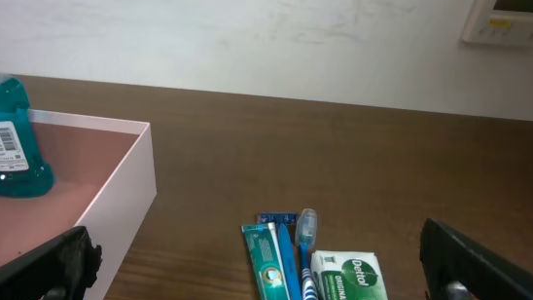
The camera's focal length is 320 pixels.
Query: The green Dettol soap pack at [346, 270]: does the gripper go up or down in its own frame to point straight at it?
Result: It's down.
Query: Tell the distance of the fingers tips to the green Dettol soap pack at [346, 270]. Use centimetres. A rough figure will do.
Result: About 19 cm.
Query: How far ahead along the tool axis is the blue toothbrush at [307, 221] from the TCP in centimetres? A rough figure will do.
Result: 17 cm forward.
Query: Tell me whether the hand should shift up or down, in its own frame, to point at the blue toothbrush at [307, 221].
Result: Move down.
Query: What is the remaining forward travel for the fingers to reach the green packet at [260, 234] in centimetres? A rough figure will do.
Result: 16 cm or so.
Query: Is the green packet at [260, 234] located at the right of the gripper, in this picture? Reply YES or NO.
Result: YES
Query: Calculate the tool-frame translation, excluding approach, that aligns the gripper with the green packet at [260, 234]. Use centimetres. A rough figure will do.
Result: You'd move 2 cm right and 15 cm down.
